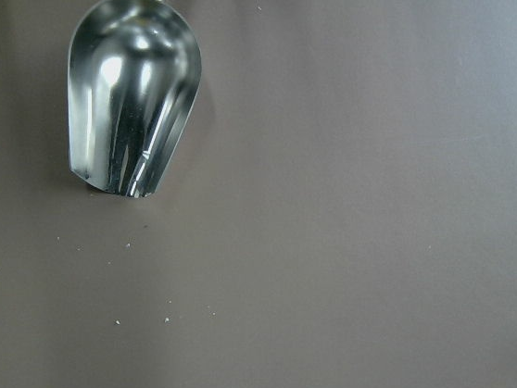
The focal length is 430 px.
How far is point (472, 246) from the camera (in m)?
0.353
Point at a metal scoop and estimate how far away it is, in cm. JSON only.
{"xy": [133, 53], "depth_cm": 31.9}
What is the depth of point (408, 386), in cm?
35.1
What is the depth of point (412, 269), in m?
0.352
